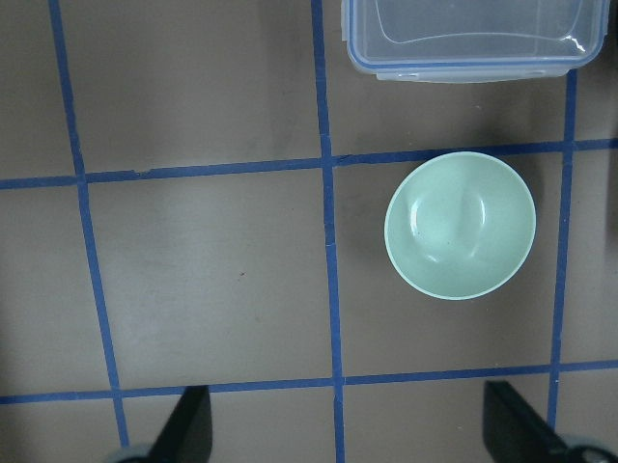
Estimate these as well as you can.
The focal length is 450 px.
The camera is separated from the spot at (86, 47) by 42 centimeters.
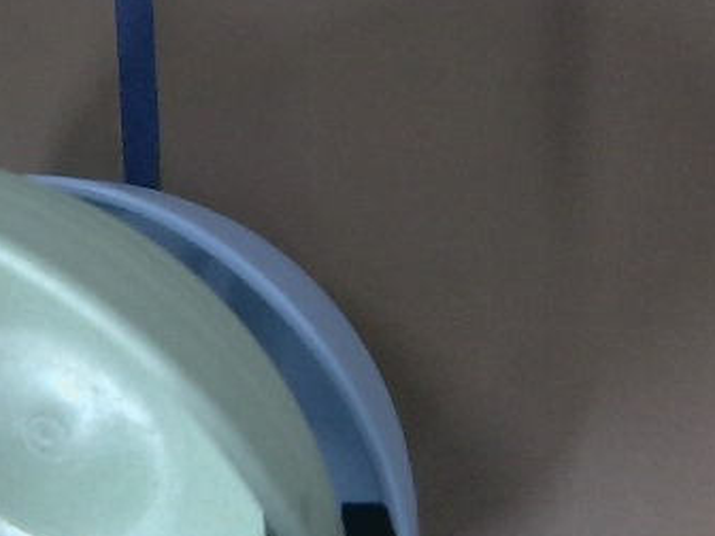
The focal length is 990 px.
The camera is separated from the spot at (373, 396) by 21 centimeters.
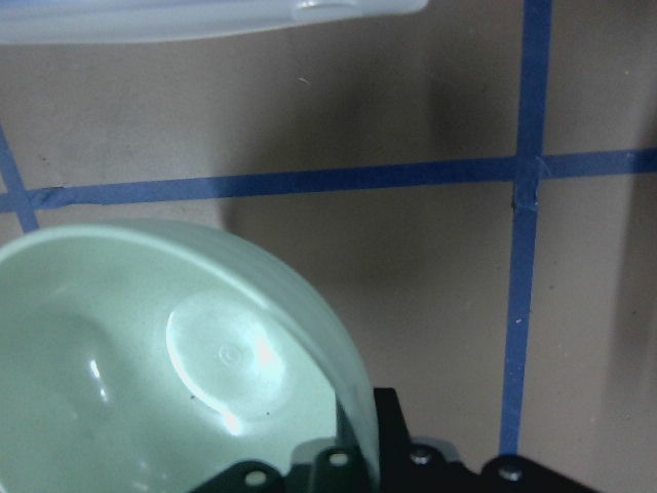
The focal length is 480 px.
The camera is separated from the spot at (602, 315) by 22 centimeters.
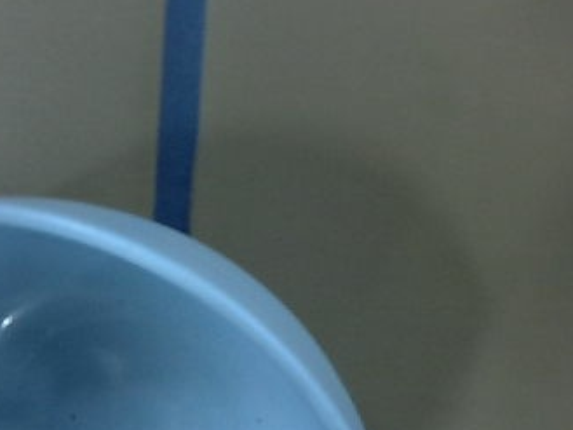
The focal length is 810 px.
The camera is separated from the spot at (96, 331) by 19 centimeters.
